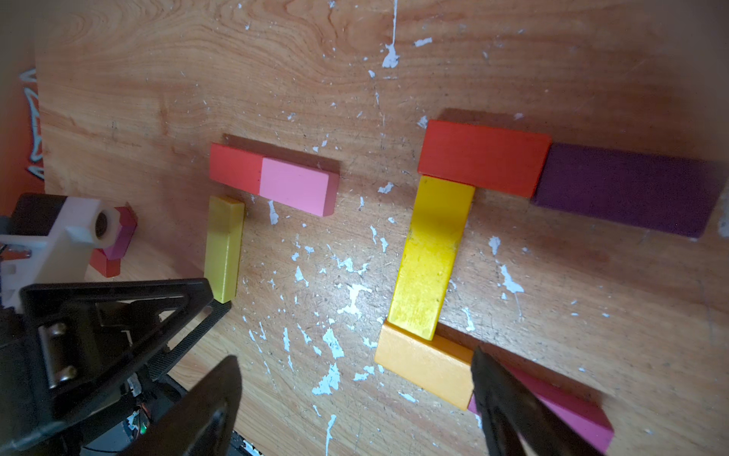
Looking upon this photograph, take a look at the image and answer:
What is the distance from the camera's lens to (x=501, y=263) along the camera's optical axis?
14.8 centimetres

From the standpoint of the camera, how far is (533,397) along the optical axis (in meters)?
0.071

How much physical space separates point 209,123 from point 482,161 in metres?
0.236

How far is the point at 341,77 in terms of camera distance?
17.8cm

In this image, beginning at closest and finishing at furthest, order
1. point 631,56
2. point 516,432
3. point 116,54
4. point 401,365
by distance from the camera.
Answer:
1. point 516,432
2. point 631,56
3. point 401,365
4. point 116,54

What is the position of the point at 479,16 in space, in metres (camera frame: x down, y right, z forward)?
(-0.106, 0.067, 0.140)

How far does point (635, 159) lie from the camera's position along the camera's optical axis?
0.109 m

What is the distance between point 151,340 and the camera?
154mm

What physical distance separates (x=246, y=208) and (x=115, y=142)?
22.6 cm

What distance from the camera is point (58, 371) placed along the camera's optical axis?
0.419ft

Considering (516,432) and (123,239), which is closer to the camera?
(516,432)

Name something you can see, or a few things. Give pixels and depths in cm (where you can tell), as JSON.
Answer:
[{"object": "purple block", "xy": [627, 189], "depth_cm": 11.1}, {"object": "yellow bar", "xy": [432, 256], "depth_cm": 15.0}, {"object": "magenta block", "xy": [564, 411]}, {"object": "orange block", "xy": [424, 368], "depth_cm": 15.9}]

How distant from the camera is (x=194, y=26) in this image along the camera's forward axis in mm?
234

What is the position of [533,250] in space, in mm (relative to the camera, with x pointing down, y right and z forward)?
(14, 98, 141)

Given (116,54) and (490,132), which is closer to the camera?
(490,132)

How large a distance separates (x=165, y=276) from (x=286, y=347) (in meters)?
0.181

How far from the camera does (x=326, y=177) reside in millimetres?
174

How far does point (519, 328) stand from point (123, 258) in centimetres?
44.1
